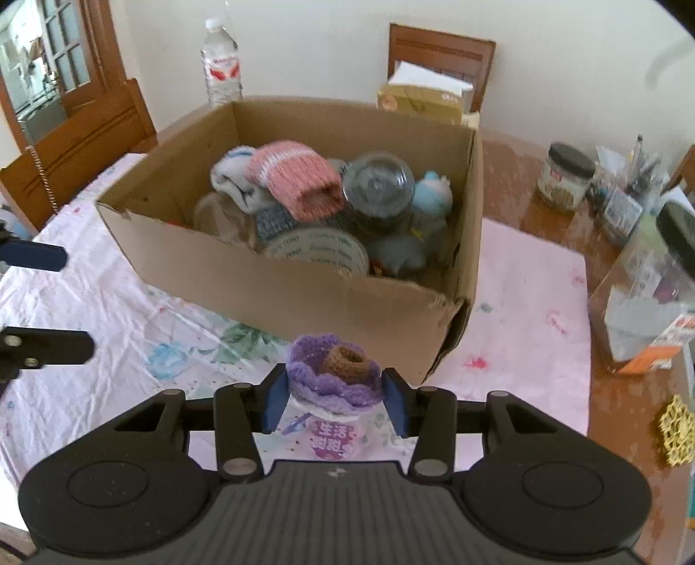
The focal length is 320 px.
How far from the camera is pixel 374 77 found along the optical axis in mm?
1076

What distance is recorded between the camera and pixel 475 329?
25.1 centimetres

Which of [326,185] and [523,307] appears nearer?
[326,185]

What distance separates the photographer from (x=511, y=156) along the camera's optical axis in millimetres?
448

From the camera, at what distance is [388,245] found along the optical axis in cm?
25.2

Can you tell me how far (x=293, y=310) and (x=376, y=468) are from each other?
149 mm

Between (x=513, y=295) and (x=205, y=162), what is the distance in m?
0.358

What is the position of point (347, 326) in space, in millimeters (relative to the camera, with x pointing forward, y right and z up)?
(189, 6, -16)

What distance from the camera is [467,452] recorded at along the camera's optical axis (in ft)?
0.631

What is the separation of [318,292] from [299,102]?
0.252 m

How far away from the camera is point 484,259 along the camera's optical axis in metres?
0.299

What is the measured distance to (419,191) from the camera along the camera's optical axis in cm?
30.0

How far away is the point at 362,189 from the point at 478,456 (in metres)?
0.207

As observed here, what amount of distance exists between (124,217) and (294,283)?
0.145 metres

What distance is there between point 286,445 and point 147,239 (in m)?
0.178

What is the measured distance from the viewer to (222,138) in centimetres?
33.9

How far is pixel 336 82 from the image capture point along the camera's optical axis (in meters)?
1.155

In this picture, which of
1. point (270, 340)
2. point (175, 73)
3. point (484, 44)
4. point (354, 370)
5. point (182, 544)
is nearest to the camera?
point (182, 544)

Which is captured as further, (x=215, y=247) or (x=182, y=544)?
(x=215, y=247)

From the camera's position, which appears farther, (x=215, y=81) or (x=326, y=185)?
(x=215, y=81)

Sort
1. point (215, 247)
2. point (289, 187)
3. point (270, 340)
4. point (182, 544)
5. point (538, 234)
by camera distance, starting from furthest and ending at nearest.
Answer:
point (538, 234)
point (270, 340)
point (289, 187)
point (215, 247)
point (182, 544)

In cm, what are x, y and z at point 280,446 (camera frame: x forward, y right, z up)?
(20.3, -3.8, -10.1)

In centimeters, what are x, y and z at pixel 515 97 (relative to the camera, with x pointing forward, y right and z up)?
(89.0, 66.4, 74.6)
